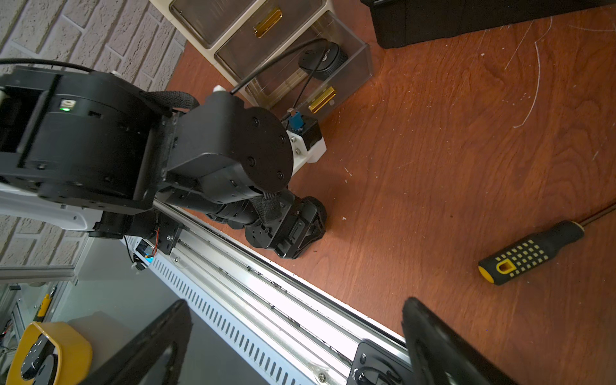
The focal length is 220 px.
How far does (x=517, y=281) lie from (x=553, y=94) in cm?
21.3

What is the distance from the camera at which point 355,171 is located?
0.342 metres

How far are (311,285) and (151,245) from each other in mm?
401

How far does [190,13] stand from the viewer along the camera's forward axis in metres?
0.284

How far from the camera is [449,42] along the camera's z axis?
0.326 m

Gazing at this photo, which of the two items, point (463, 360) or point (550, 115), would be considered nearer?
point (463, 360)

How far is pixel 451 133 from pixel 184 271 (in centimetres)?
51.9

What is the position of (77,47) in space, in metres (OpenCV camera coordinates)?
(-0.571, -0.343, 0.556)

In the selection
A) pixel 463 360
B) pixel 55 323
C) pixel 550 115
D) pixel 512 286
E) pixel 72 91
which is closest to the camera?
pixel 463 360

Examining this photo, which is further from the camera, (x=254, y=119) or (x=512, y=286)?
(x=512, y=286)

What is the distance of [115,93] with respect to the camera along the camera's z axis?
0.453 feet

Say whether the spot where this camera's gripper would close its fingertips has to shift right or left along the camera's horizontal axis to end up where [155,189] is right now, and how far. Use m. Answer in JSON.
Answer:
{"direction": "left", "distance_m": 0.096}

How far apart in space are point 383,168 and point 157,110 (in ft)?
0.935

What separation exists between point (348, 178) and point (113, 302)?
61.2 cm

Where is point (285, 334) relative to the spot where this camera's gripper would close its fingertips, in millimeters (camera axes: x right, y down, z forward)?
(-21, 152, 229)

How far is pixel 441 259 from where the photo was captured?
267 millimetres

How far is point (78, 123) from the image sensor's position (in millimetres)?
127

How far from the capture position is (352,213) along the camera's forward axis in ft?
1.076

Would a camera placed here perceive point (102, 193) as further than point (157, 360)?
Yes

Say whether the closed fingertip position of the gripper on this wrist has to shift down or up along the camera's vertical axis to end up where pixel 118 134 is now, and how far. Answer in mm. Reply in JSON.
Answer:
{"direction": "up", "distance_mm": 84}

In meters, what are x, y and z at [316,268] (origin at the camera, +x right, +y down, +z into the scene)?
(0.027, 0.112, 0.331)

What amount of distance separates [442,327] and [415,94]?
0.338 m

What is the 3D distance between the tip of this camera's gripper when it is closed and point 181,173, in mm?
109

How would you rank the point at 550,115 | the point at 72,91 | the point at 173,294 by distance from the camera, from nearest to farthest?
1. the point at 72,91
2. the point at 550,115
3. the point at 173,294

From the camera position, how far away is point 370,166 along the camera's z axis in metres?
0.334

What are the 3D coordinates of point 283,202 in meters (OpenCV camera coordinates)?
(-0.018, 0.014, 0.256)

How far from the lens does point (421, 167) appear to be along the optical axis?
303 mm
